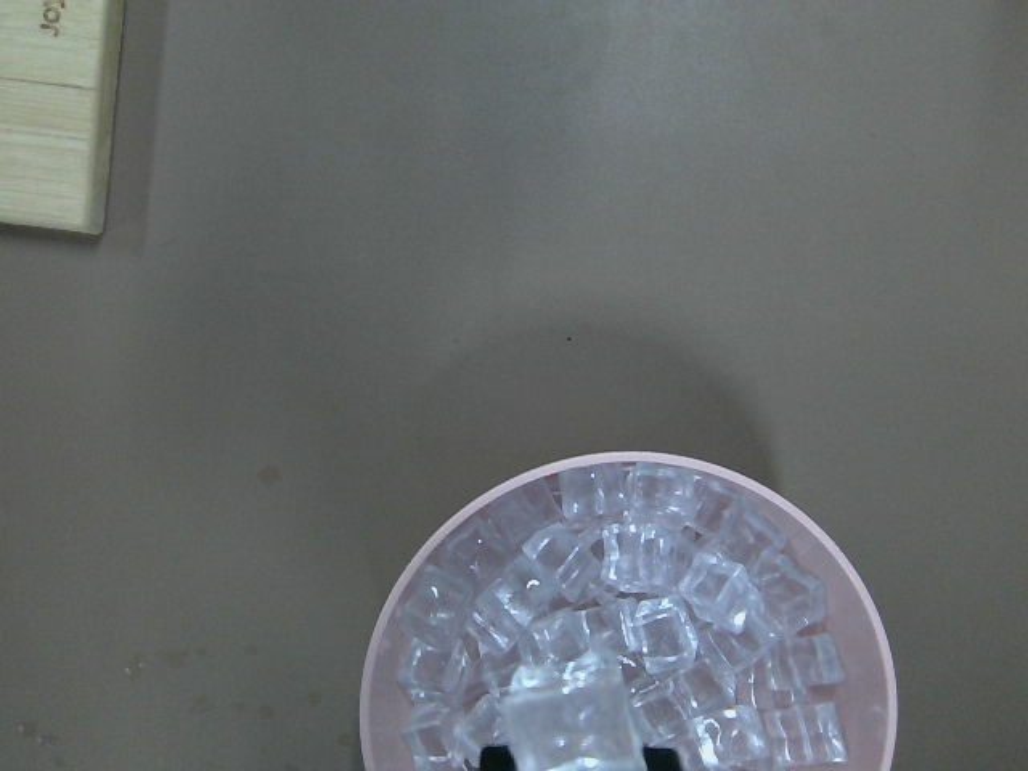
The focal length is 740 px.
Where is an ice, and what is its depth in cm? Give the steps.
Pixel: (718, 590)
Edge pixels: (685, 574), (751, 607)
Size in the image = √((751 - 685)² + (607 - 574)²) = 74 px
Real size ≈ 2.8 cm
Depth = focal length × real size / size in the image = 740 × 2.8 / 74 = 28.0 cm
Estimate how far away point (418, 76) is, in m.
0.352
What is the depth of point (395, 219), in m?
0.357
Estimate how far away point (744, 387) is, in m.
0.361
